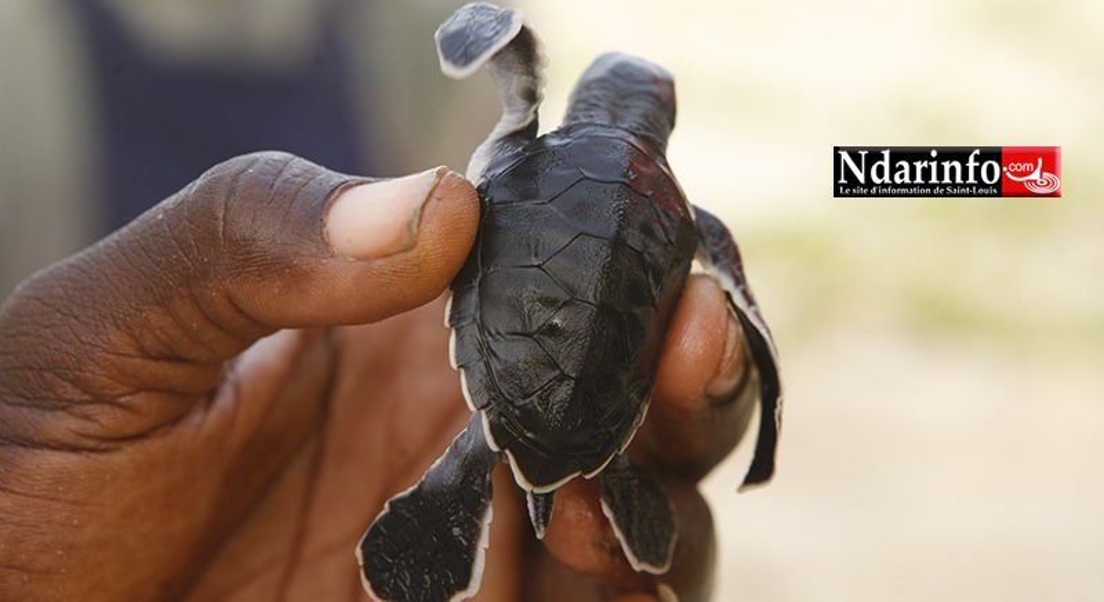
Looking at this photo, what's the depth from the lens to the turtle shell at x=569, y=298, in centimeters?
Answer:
approx. 19.2 cm
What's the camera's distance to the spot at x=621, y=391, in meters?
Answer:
approx. 0.195 m
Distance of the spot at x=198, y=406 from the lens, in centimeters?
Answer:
approx. 21.4 cm
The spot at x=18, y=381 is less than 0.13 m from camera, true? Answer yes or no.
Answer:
no
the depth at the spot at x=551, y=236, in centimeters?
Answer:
approx. 19.5 cm
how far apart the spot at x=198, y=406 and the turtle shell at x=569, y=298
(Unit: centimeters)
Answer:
approx. 5.8 cm
